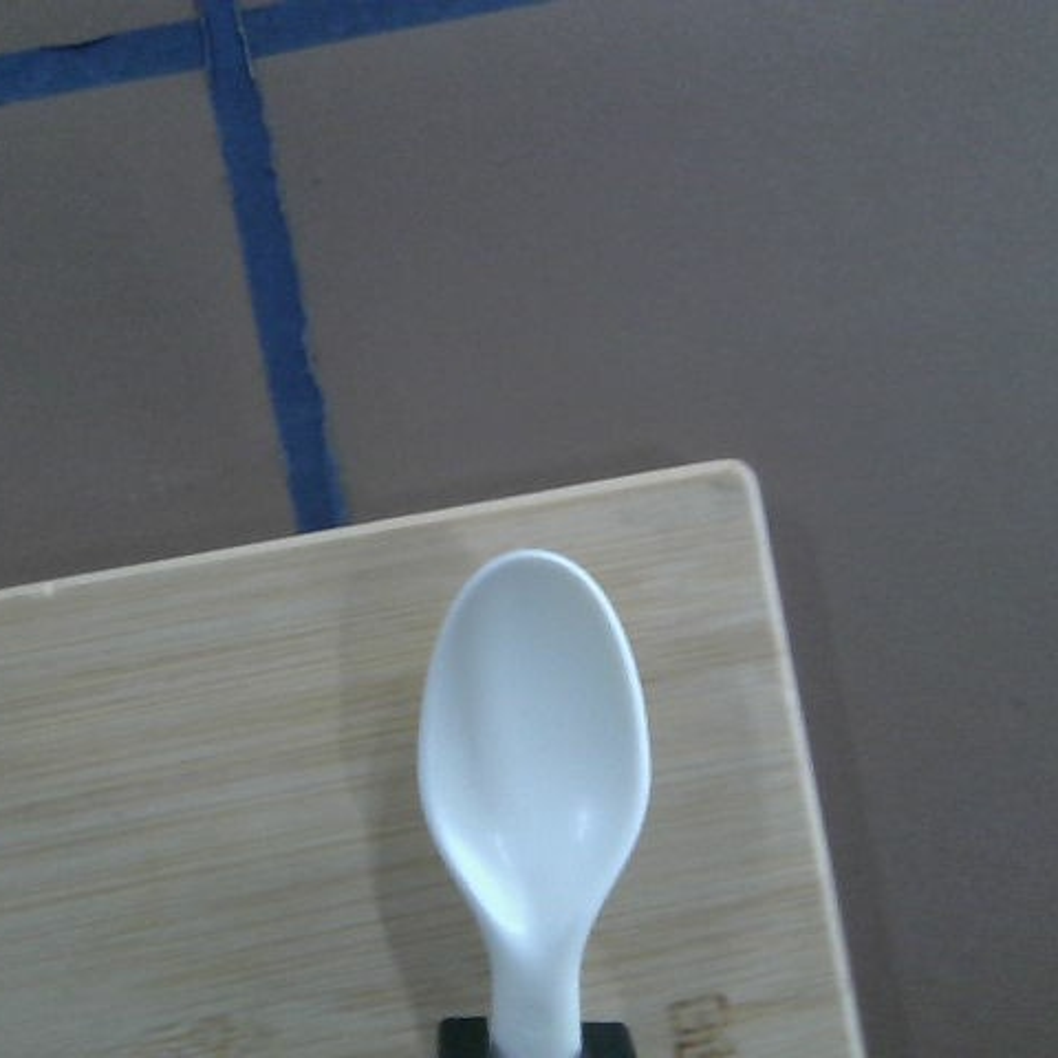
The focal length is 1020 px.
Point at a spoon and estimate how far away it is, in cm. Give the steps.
Position in the image: (536, 750)
Edge pixels: (422, 803), (649, 803)
Apparent size = 649 - 422 = 227 px
Actual size ≈ 3.4 cm
Depth = focal length × actual size / apparent size = 1020 × 3.4 / 227 = 15.3 cm
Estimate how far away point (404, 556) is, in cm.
17.5
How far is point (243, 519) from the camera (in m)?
0.19
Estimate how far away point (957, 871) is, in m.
0.19
